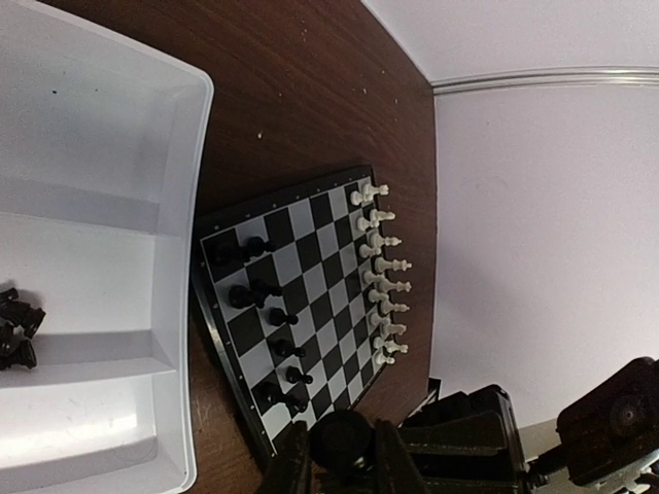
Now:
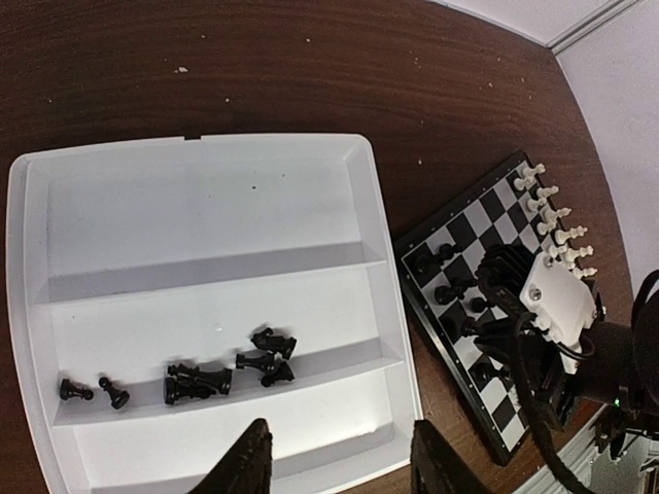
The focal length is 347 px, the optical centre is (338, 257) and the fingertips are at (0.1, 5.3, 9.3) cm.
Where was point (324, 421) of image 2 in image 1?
[71, 426]
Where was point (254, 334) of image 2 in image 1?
out of view
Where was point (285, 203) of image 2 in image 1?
[84, 125]
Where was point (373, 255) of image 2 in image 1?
[167, 226]
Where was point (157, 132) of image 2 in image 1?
out of view
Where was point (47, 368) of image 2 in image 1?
out of view
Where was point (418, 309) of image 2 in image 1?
[205, 306]
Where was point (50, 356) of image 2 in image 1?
out of view
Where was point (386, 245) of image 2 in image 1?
[186, 218]
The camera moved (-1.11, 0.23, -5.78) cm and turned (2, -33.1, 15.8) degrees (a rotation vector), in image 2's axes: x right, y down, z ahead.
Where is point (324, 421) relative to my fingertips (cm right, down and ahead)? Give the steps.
Match in image 1: (71, 426)
Lens distortion: too large to triangulate
Estimated depth ≈ 25.7 cm
Right of the camera ≈ -1.1 cm
Down from the camera ≈ 13.2 cm
Offset = (right, down, depth) - fingertips = (-1.1, 13.2, 25.7) - (0.1, 5.3, 9.3) = (-1.2, 7.9, 16.4) cm
Is that point where the fingertips would close? no
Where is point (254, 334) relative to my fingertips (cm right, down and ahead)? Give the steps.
Match in image 1: out of view, so can't triangulate
Estimated depth ≈ 24.6 cm
Right of the camera ≈ -6.2 cm
Down from the camera ≈ 5.7 cm
Offset = (right, down, depth) - fingertips = (-6.2, 5.7, 24.6) - (0.1, 5.3, 9.3) = (-6.3, 0.4, 15.3) cm
Is that point where the fingertips would close? no
